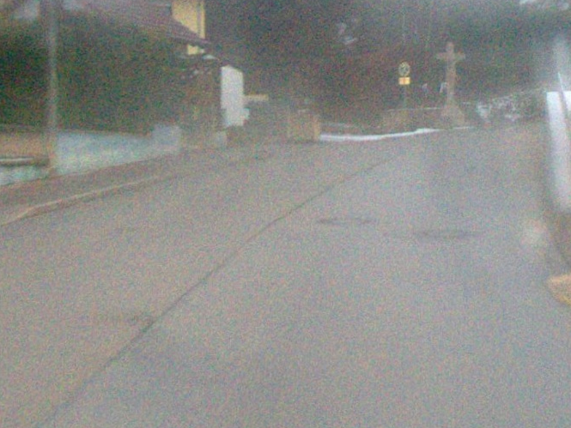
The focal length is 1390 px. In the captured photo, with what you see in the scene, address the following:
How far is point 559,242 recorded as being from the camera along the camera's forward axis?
14.9 meters

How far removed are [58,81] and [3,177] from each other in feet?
10.5

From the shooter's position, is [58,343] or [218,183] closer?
[58,343]

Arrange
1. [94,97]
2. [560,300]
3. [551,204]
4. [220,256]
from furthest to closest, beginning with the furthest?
1. [94,97]
2. [551,204]
3. [220,256]
4. [560,300]

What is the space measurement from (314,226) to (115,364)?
8.76m

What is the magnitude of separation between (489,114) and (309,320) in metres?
55.2

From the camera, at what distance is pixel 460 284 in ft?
39.2

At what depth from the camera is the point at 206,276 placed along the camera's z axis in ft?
40.9

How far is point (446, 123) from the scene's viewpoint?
60.3 meters

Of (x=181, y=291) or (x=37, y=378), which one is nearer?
(x=37, y=378)

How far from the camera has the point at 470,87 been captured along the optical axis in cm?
6658

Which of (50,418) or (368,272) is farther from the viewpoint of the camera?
(368,272)

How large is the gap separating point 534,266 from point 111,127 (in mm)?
17207

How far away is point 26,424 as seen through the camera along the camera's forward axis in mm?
6854

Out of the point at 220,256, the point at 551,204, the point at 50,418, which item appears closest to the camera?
the point at 50,418

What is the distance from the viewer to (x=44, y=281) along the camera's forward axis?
12.0 meters

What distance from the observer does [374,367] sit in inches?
321

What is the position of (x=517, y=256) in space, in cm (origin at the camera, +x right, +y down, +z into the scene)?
(231, 40, 1384)

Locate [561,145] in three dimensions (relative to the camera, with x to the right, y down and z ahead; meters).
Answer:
(5.21, -1.23, 25.94)

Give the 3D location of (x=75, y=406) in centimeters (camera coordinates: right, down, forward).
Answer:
(-109, 95, 735)

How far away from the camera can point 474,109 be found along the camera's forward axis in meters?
64.5

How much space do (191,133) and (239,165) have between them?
228 inches

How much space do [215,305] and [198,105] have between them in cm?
2684
